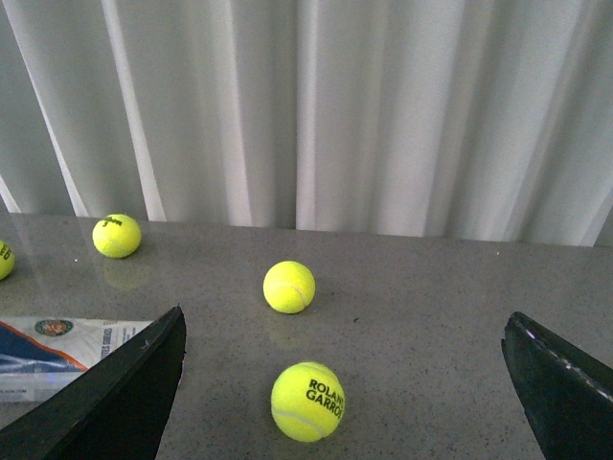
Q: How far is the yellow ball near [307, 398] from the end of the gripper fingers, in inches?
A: 10.1 inches
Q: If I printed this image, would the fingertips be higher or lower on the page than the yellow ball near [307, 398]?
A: higher
